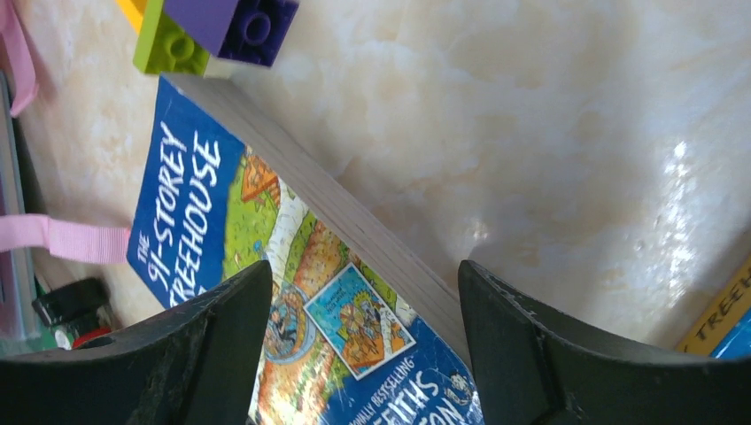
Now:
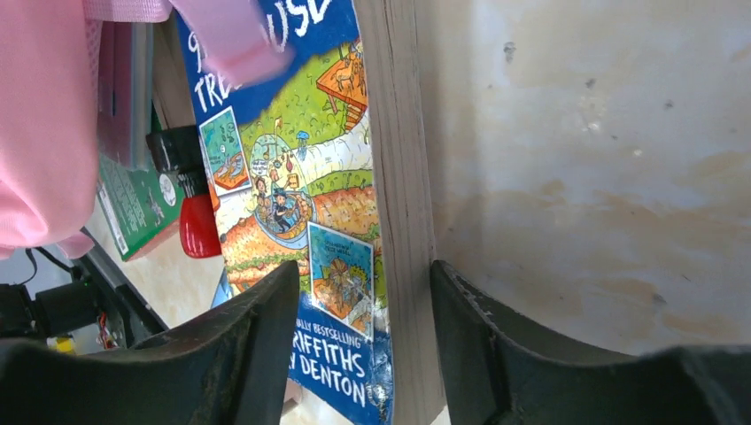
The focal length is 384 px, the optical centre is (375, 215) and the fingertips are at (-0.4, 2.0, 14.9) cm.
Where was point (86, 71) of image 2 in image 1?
out of view
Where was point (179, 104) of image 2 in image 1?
[60, 273]
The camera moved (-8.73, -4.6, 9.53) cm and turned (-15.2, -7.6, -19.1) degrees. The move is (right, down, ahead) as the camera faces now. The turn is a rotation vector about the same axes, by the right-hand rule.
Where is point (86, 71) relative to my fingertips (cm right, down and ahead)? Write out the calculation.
Match in image 1: out of view, so can't triangulate
Depth ≈ 18.7 cm
Right of the camera ≈ -14.3 cm
Down from the camera ≈ -7.1 cm
Offset = (right, down, depth) - fingertips = (-14.3, -7.1, 18.7) - (-0.4, 2.0, 14.9) = (-13.9, -9.1, 3.8) cm
Between the fingers? no
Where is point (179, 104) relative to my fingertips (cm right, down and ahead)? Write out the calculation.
Match in image 1: (60, 273)
Lens distortion: too large to triangulate
Depth ≈ 24.2 cm
Right of the camera = (x - centre x) · depth / focal length = (179 - 375) · 24.2 / 384 = -12.4 cm
Down from the camera = (y - centre y) · depth / focal length = (104 - 215) · 24.2 / 384 = -7.0 cm
Offset = (right, down, depth) - fingertips = (-12.4, -7.0, 24.2) - (-0.4, 2.0, 14.9) = (-12.0, -9.0, 9.3) cm
Between the fingers? no
